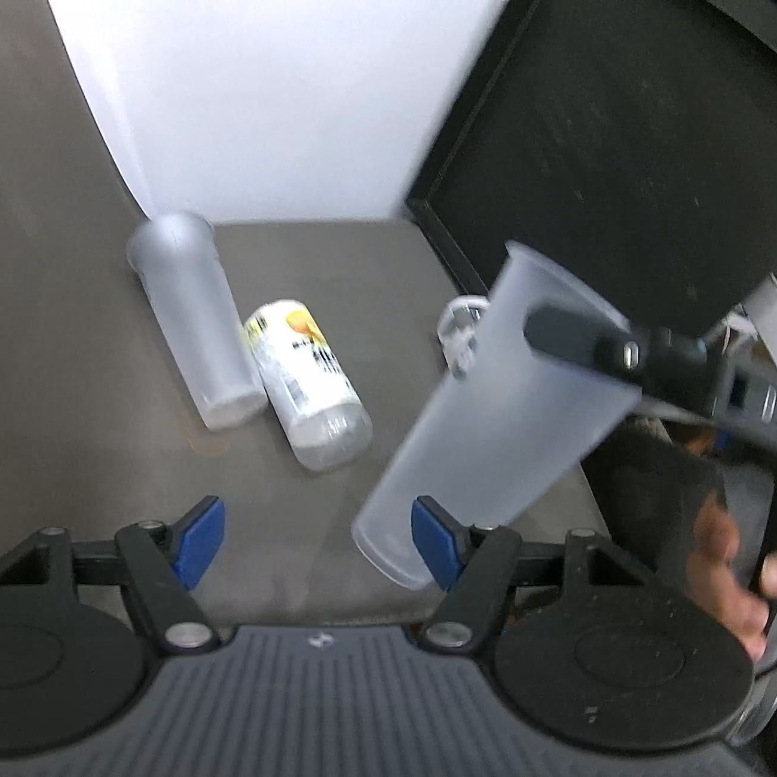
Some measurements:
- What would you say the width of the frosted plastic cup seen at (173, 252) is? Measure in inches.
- 2.4 inches.
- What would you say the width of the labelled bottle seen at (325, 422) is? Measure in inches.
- 2.2 inches.
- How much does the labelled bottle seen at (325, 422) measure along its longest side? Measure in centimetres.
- 13.5 centimetres.
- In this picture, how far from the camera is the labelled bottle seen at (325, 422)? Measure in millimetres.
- 307 millimetres.
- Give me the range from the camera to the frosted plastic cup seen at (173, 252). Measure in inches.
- 13.7 inches.
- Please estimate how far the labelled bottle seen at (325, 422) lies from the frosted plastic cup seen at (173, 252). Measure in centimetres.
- 19.3 centimetres.
